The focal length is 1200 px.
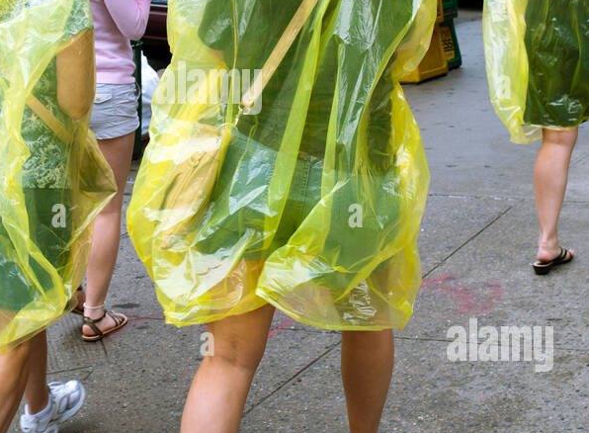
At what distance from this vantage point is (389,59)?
3117mm

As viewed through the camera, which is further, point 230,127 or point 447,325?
point 447,325

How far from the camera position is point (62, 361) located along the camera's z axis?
4423mm

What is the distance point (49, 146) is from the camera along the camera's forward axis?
314 cm

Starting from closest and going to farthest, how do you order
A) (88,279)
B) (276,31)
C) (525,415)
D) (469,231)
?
1. (276,31)
2. (525,415)
3. (88,279)
4. (469,231)

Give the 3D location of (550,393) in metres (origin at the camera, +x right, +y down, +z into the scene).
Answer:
(0.83, 0.57, 4.03)

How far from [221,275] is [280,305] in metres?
0.16

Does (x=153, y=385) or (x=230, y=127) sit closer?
(x=230, y=127)

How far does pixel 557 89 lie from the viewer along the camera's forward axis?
17.1ft

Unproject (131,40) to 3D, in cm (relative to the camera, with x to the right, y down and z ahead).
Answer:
(-60, -65, 441)

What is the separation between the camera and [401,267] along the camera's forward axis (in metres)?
3.20

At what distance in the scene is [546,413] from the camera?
12.7 feet

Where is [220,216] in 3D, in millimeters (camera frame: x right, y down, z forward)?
(-184, -1, 3003)

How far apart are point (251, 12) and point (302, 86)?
0.22 meters

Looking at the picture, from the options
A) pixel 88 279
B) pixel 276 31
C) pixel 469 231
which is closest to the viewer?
pixel 276 31

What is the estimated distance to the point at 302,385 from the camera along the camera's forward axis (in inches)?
164

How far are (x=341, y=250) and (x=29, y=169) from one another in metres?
0.84

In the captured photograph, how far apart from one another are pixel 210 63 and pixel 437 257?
104 inches

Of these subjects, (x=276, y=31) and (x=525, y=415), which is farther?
(x=525, y=415)

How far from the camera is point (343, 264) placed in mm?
3026

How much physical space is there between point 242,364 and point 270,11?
88cm

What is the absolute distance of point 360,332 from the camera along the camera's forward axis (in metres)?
3.24

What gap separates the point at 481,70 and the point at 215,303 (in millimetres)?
7959
